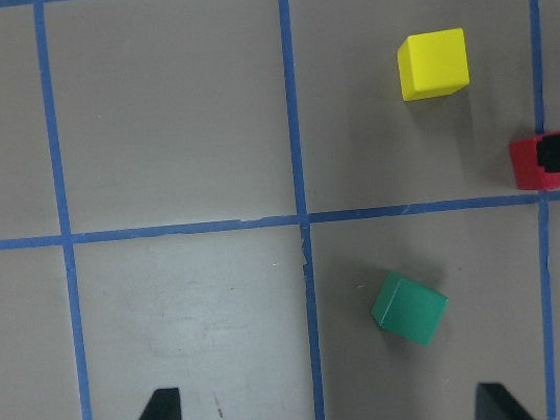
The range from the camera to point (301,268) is 19.1 in.
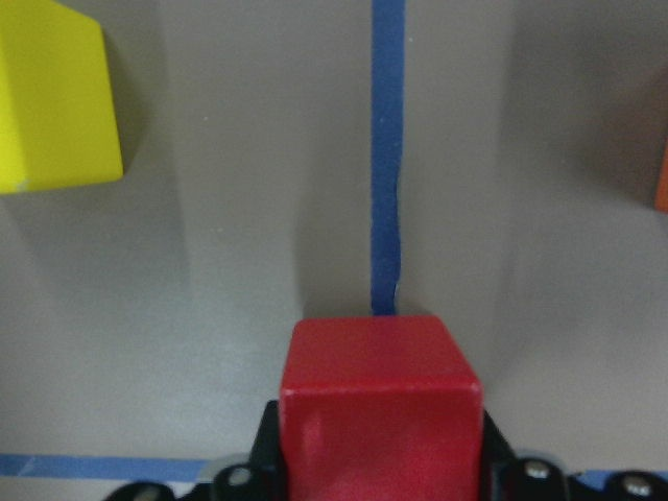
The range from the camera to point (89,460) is 7.3 in.
